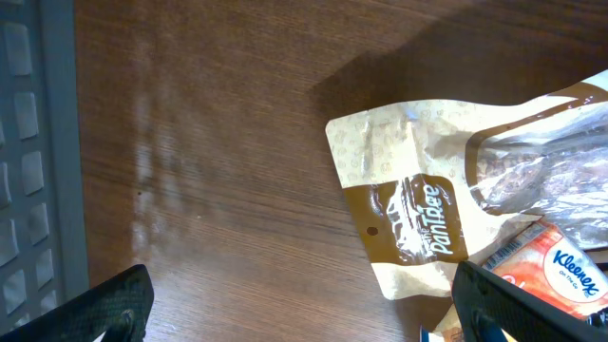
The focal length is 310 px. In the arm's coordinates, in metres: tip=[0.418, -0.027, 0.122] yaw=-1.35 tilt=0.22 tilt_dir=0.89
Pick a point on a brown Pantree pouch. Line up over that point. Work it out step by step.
Brown Pantree pouch: pixel (457, 167)
Going straight down, the gripper lands at: (329, 168)
Gap right in the picture ≈ 0.074 m
Gap up in the picture ≈ 0.014 m
Picture right, in the arm's axes = (cos(yaw), sin(yaw)) = (cos(-1.35), sin(-1.35)) = (0.219, -0.976)
Picture up, in the arm's axes = (-sin(yaw), cos(yaw)) = (0.976, 0.219)
Move = gap right × picture right + gap up × picture up = 0.074 × (0.219, -0.976) + 0.014 × (0.976, 0.219) = (0.030, -0.069) m
New position = tip + move = (0.418, -0.027) + (0.030, -0.069) = (0.448, -0.096) m
Distance to move = √(0.030² + (-0.069)²) = 0.075 m
Lined up already (within 0.02 m)? 0.075 ≥ 0.02, so no
